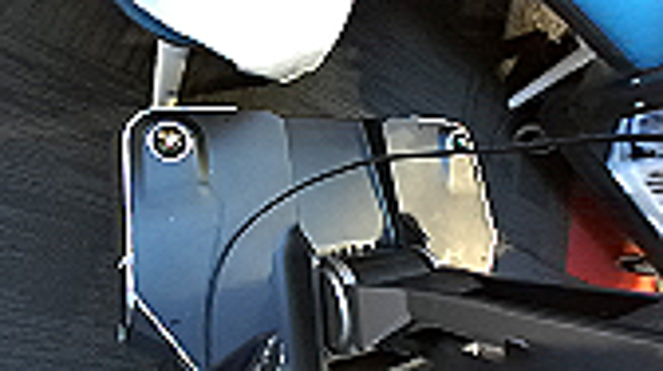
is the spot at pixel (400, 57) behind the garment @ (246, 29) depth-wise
yes

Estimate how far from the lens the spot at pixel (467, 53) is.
1.229 meters

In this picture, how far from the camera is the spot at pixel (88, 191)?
0.685 meters

